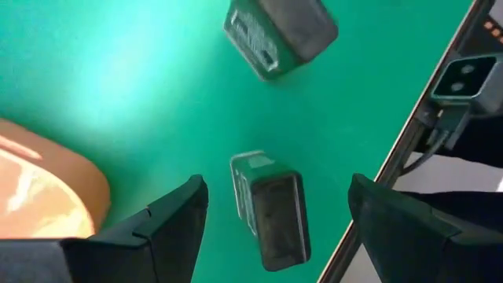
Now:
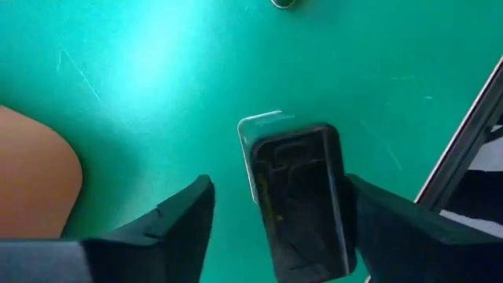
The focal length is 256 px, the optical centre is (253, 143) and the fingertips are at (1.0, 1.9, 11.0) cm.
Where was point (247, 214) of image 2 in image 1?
[233, 225]
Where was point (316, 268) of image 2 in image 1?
[288, 258]
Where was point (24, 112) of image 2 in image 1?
[51, 137]
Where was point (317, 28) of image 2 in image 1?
[291, 95]
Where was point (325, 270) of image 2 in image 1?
[293, 259]
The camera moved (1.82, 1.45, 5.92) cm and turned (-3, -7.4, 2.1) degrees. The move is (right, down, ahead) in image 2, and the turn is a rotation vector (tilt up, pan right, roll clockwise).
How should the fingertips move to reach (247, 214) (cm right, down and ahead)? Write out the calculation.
Same point in image 1: (233, 225)
Lens distortion: small
Corrected for the turn = (233, 225) rotated by (3, 7.4, -2.1) degrees = (269, 210)
Shift in x = 269 - 247 = 22 px
Pixels from centre = 269 - 253 = 16 px
Depth = (focal length * move right - pixels from centre * move ahead) / shift = (256 * 1.82 - 16 * 5.92) / 22 = (465.92 - 94.72) / 22 = 371.2 / 22 = 16.9 cm
Right of the camera = (x - centre x) * depth / focal length = (247 - 253) * 16.9 / 256 = -0.4 cm
Down from the camera = (y - centre y) * depth / focal length = (214 - 143) * 16.9 / 256 = 4.7 cm
Offset = (right, down, depth) - fingertips = (-0.4, 4.7, 16.9) - (1.0, 1.9, 11.0) = (-1.4, 2.8, 5.9) cm
Between the fingers? no
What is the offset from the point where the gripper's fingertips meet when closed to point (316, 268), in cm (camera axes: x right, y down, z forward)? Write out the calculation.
Same point in image 1: (288, 258)
Lens distortion: small
Corrected for the turn = (288, 258) rotated by (3, 7.4, -2.1) degrees = (325, 243)
Shift in y = 243 - 268 = -25 px
Pixels from centre = 243 - 143 = 100 px
Depth = (focal length * move down - pixels from centre * move ahead) / shift = (256 * 1.45 - 100 * 5.92) / (-25) = (371.2 - 592) / (-25) = -220.8 / (-25) = 8.8 cm
Right of the camera = (x - centre x) * depth / focal length = (316 - 253) * 8.8 / 256 = 2.2 cm
Down from the camera = (y - centre y) * depth / focal length = (268 - 143) * 8.8 / 256 = 4.3 cm
Offset = (right, down, depth) - fingertips = (2.2, 4.3, 8.8) - (1.0, 1.9, 11.0) = (1.2, 2.4, -2.2) cm
Between the fingers? maybe
